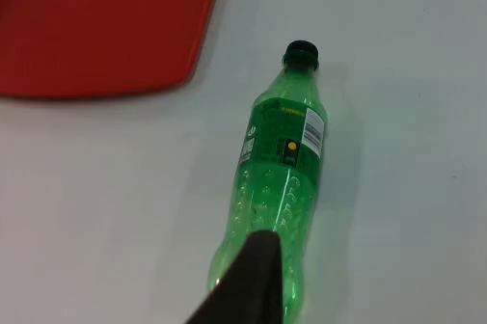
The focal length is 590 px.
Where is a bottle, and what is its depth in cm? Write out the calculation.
Position in the image: (279, 169)
Edges: (237, 167), (317, 188)
Span in pixels = √((317 - 237)² + (188 - 167)²) = 83 px
True span ≈ 5.9 cm
Distance = focal length × true span / span in pixels = 590 × 5.9 / 83 = 41.9 cm
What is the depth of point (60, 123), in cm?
52.2
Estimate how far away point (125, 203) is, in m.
0.464
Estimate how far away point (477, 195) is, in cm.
44.7
